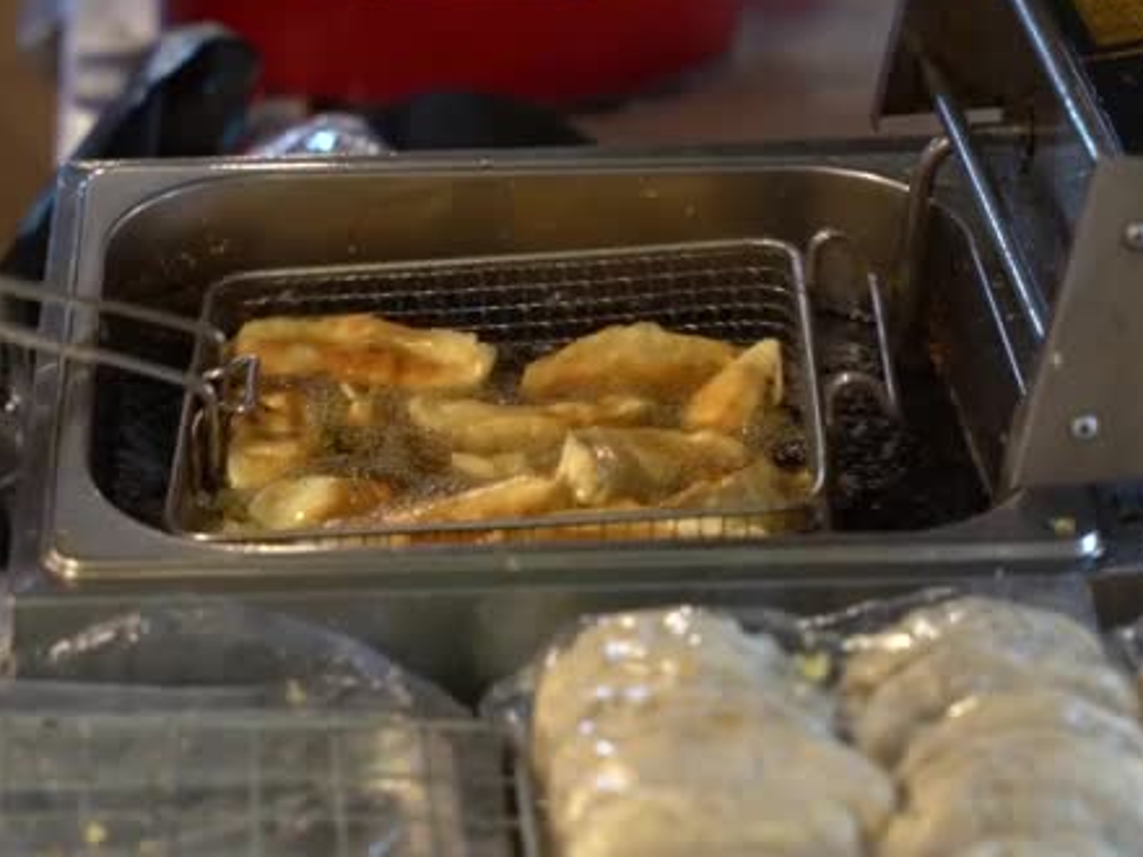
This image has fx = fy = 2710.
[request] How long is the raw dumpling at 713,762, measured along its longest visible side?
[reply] Approx. 90 mm.
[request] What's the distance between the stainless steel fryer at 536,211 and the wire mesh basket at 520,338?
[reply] Approx. 46 mm.
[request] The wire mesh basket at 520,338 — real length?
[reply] Approx. 218 mm.
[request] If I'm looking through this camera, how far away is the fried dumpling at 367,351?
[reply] Approx. 906 mm.
